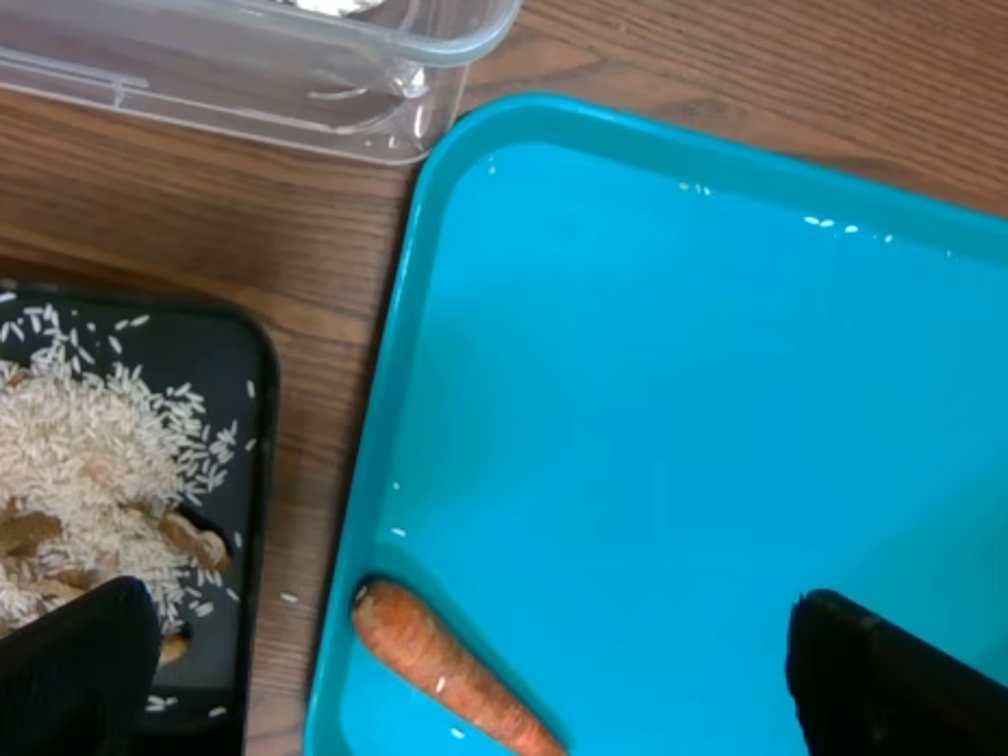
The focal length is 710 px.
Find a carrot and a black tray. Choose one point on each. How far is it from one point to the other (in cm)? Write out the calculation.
Carrot: pixel (402, 633), depth ≈ 26.3 cm
Black tray: pixel (200, 344), depth ≈ 26.0 cm
Gap across the image ≈ 13.1 cm
Depth gap = 26.3 - 26.0 = 0.3 cm
Distance = √(gap across the image² + depth gap²) = √(13.1² + 0.3²) = 13.1 cm
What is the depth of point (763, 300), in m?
0.298
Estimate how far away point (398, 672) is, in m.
0.267
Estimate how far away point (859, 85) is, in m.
0.297
